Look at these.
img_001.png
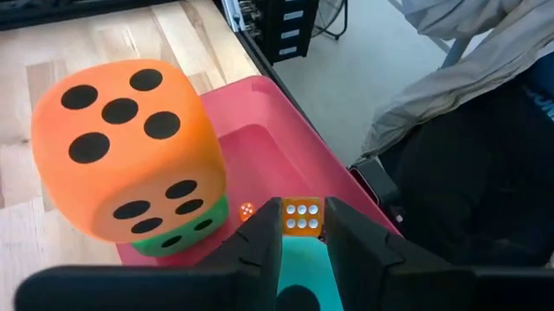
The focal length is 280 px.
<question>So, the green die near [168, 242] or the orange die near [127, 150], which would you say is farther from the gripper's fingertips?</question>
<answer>green die</answer>
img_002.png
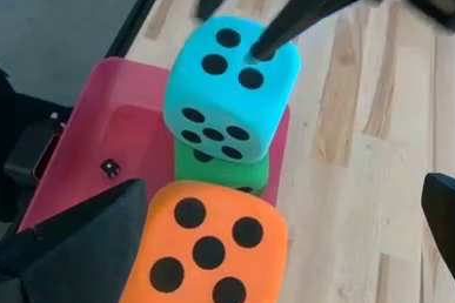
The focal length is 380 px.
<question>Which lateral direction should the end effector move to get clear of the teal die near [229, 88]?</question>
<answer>right</answer>
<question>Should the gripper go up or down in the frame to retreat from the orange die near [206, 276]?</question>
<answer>up</answer>
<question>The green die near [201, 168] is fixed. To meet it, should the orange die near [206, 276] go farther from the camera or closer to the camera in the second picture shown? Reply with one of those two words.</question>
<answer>farther</answer>
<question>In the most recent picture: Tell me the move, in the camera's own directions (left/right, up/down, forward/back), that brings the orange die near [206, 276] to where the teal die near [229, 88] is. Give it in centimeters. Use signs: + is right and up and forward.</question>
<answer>(0.8, 10.1, 5.3)</answer>
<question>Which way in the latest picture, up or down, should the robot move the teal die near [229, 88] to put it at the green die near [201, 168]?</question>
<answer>down</answer>
